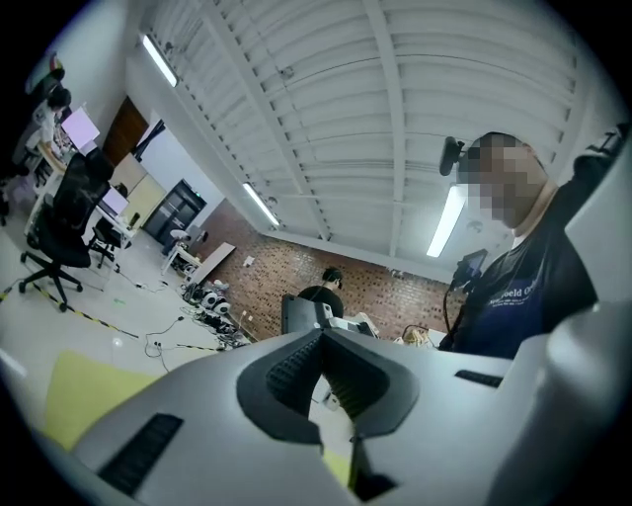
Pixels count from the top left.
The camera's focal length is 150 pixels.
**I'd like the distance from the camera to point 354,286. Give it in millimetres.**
It's about 2702 millimetres away.

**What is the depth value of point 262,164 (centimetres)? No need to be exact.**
About 244 centimetres.

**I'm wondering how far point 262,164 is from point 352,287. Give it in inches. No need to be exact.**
approx 112 inches

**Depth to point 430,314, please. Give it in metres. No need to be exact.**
Looks like 1.98 metres.

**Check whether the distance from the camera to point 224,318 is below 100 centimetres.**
Nope

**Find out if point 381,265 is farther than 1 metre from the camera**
Yep

